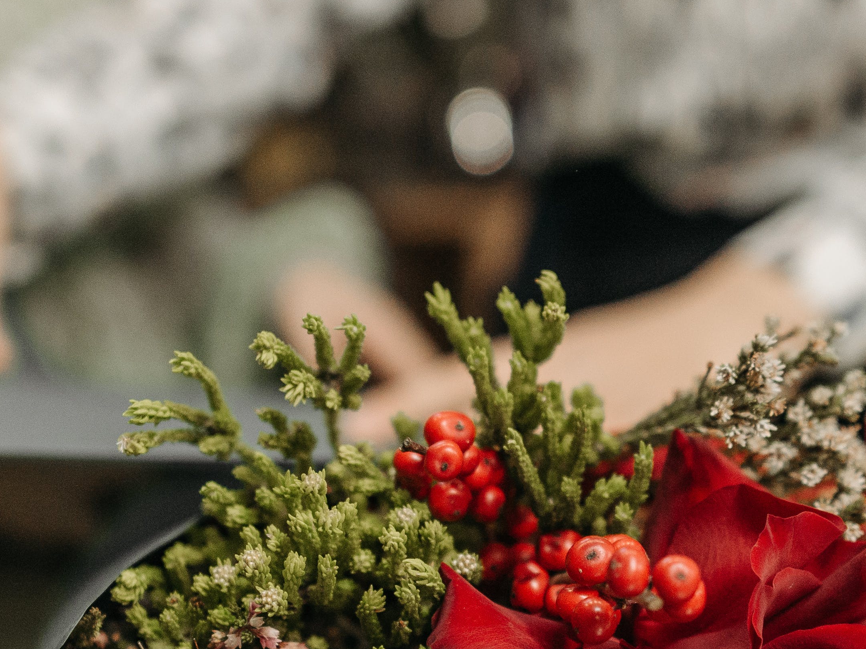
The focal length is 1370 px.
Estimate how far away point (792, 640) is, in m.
0.279
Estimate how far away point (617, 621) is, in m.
0.281
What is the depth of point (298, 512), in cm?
28.8
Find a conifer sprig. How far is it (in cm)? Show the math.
Location: (544, 417)
Endpoints: (439, 284), (610, 531)
Span in the image = √((610 - 439)² + (531 - 284)²) = 300 px
Actual span ≈ 6.6 cm
Distance from the camera = focal length · actual span / span in the image = 1370 · 6.6 / 300 = 30.1 cm
